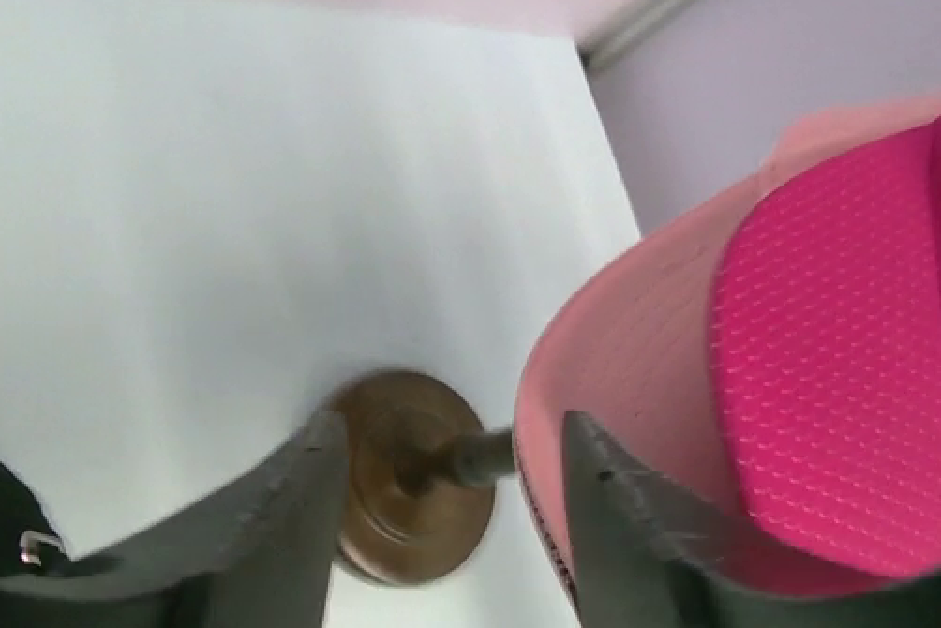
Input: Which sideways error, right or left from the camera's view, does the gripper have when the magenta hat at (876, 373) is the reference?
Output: left
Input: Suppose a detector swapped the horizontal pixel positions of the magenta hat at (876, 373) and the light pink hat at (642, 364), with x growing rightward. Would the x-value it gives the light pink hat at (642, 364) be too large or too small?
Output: too large
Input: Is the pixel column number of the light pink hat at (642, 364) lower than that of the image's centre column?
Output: no
